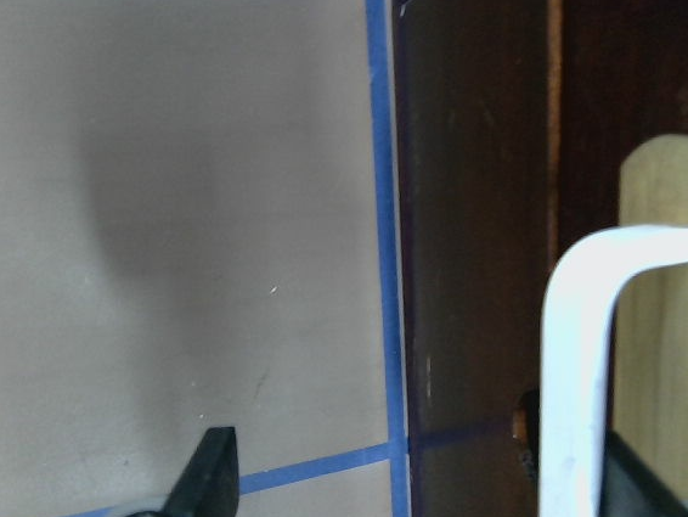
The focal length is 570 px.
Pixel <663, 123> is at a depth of 13 cm.
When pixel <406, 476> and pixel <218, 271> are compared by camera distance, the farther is pixel <406, 476>.
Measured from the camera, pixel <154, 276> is 26 cm away.
